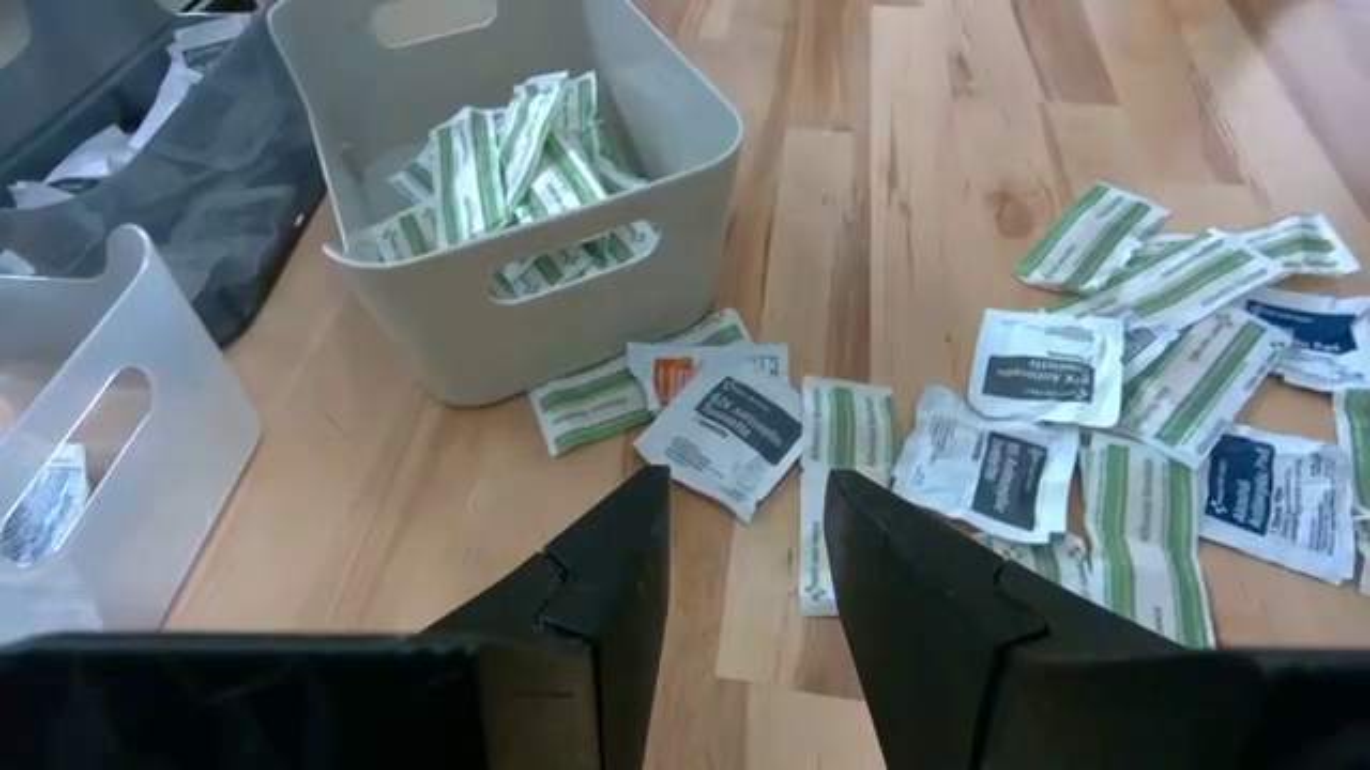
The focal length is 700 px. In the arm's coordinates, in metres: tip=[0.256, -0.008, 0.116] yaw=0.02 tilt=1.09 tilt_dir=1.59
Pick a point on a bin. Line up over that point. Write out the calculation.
Bin: at (514, 193)
Where the gripper would land: (728, 731)
Gap right in the image ≈ -0.081 m
Gap up in the image ≈ 0.191 m
Image right, in the arm's axes = (cos(yaw), sin(yaw)) = (cos(0.02), sin(0.02)) = (1.000, 0.020)
Image up, in the arm's axes = (-sin(yaw), cos(yaw)) = (-0.020, 1.000)
Move = gap right × image right + gap up × image up = -0.081 × (1.000, 0.020) + 0.191 × (-0.020, 1.000) = (-0.085, 0.189) m
New position = tip + move = (0.256, -0.008) + (-0.085, 0.189) = (0.171, 0.181) m
Length of the move = √((-0.085)² + 0.189²) = 0.207 m
Lined up before moving (within 0.02 m)? 0.207 ≥ 0.02, so no
